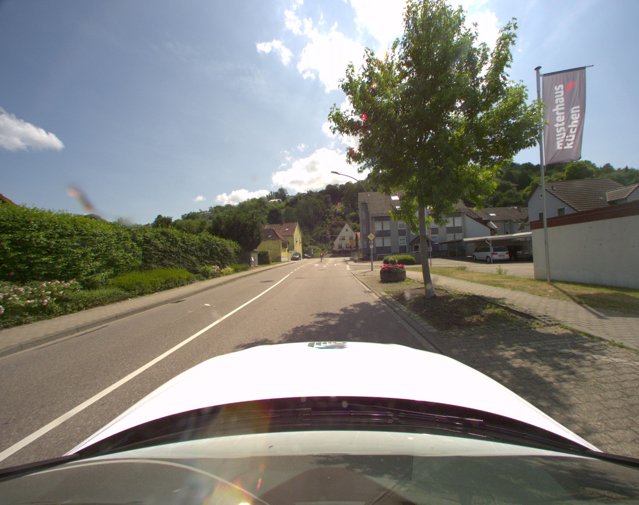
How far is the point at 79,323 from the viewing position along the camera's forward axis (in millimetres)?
5907

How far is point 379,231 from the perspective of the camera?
39557 mm

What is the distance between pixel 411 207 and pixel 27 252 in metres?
11.5

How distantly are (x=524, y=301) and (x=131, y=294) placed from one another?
12.4 m

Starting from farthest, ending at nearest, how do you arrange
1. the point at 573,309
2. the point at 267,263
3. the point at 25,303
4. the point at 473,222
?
1. the point at 473,222
2. the point at 267,263
3. the point at 25,303
4. the point at 573,309

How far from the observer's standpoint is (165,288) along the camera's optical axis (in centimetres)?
1114

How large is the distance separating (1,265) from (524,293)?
1412 centimetres

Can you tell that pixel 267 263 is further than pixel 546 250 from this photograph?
Yes

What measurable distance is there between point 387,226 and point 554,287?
33.1m

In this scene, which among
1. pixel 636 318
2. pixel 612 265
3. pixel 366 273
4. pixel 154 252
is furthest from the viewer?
pixel 366 273

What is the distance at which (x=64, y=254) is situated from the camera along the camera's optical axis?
25.0 feet

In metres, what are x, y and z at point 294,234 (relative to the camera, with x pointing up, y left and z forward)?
(4.16, 7.32, 60.12)

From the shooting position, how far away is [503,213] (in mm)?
54263

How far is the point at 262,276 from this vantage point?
18540 mm

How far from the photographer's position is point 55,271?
7349 mm

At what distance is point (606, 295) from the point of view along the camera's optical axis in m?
5.60

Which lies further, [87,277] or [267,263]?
[267,263]

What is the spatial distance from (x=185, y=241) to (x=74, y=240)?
6.94 metres

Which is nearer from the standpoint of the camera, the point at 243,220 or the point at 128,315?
the point at 128,315

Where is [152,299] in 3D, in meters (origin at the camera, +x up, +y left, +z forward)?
(-1.81, 6.53, 9.11)

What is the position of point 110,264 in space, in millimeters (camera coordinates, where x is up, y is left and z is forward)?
(-518, 8590, 9619)

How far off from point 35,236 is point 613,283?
654 inches

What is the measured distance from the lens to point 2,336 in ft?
16.5
